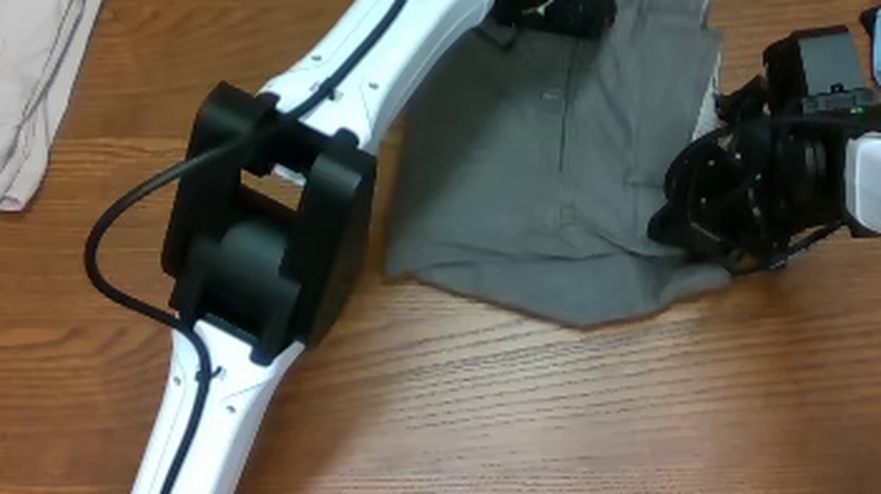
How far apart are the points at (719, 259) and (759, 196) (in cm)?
7.6
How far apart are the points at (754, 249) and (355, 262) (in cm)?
36.1
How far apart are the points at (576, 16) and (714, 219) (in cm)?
17.8
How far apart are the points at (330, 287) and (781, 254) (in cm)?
41.5
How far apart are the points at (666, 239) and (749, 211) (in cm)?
9.7
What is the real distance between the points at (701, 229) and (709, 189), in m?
0.031
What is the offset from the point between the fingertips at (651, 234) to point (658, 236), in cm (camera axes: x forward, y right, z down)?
-2.1, 0.2, 0.1
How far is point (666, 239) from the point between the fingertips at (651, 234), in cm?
3.6
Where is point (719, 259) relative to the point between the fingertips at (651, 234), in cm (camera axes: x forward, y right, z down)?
-7.1, 3.9, 1.4
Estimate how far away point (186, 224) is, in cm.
58.4
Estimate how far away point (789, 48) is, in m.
0.781
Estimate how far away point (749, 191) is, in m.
0.804
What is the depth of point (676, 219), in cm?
82.2
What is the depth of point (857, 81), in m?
0.753
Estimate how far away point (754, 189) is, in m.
0.800
